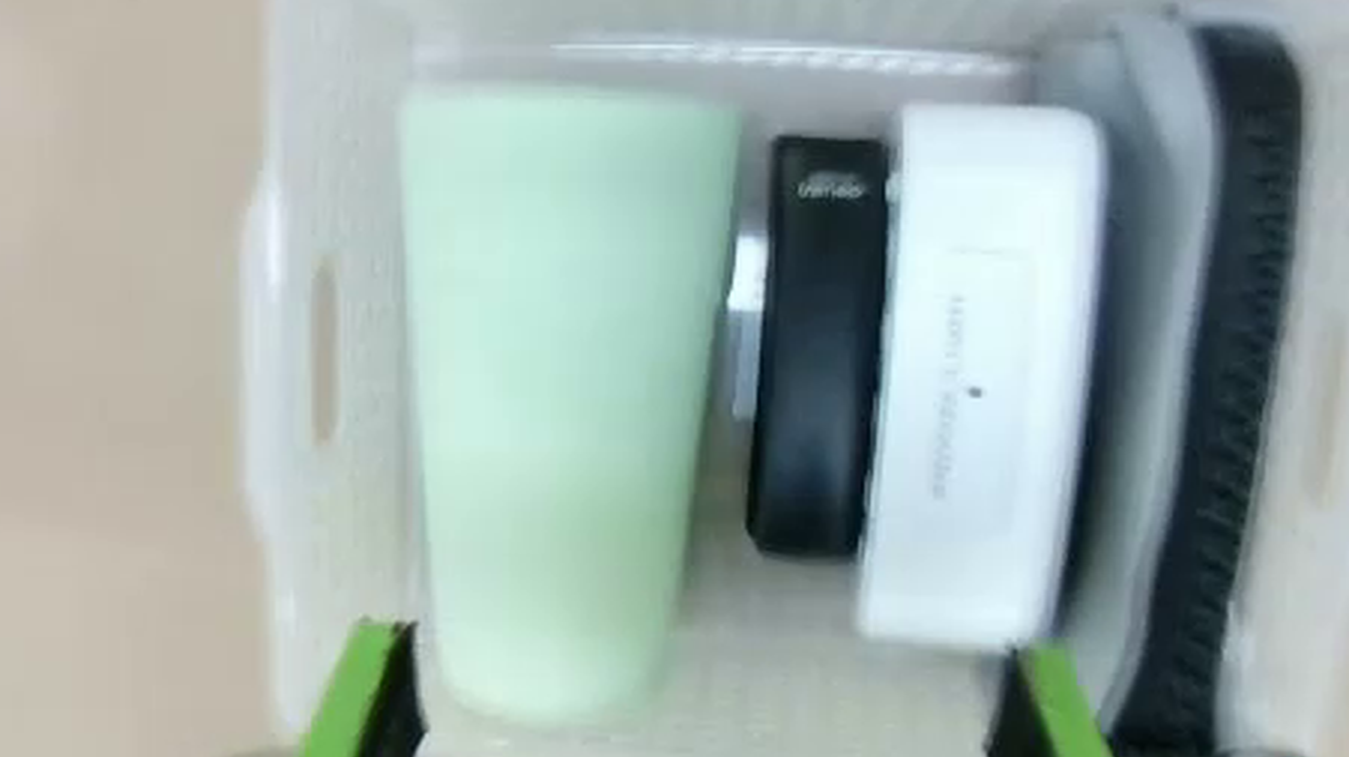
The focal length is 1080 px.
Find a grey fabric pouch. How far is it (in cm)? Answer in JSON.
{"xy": [1162, 369], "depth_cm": 20.8}
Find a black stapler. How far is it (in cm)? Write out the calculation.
Location: (818, 342)
Endpoints: (804, 559), (834, 138)
Apparent size = sqrt((834 - 804)^2 + (559 - 138)^2) = 422 px
Physical size ≈ 11.2 cm
Distance = focal length * physical size / apparent size = 1080 * 11.2 / 422 = 28.7 cm
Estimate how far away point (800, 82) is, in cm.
31.2
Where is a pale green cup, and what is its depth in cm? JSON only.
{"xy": [551, 387], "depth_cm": 26.0}
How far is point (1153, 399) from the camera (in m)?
0.210
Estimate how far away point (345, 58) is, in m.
0.280
